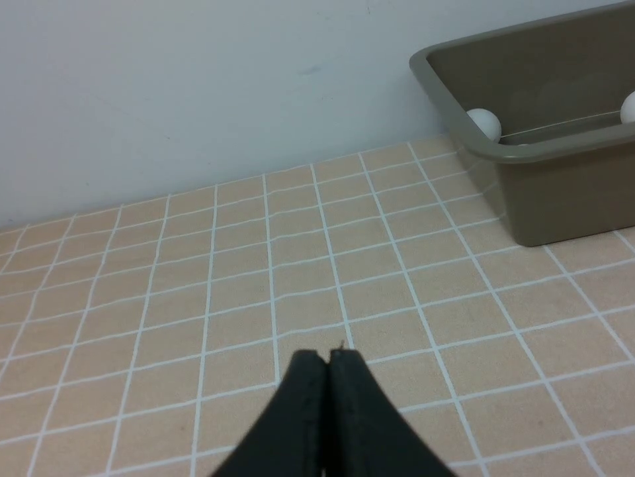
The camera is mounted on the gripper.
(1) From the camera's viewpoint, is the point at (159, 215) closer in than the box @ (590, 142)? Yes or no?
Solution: no
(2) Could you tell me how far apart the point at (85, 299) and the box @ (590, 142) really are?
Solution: 36.9 cm
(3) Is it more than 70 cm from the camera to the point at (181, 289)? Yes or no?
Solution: no
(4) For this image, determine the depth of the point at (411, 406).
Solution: 31.8 cm
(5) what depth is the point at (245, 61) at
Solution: 53.5 cm
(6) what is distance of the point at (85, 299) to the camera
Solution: 46.2 cm
